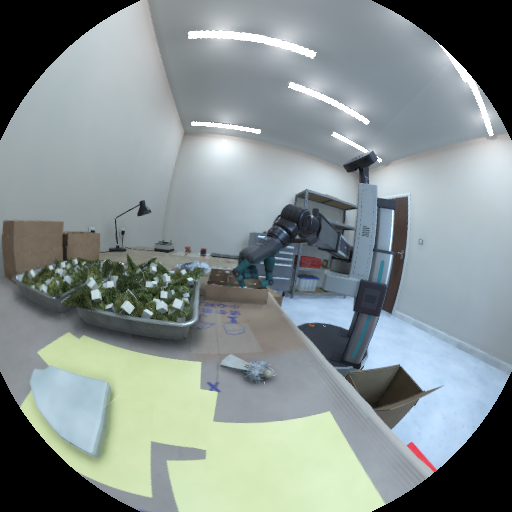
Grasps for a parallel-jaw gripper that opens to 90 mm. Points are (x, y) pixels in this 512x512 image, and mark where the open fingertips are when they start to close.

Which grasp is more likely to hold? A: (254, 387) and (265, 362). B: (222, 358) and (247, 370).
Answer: A

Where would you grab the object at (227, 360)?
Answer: [[236, 383], [257, 358]]

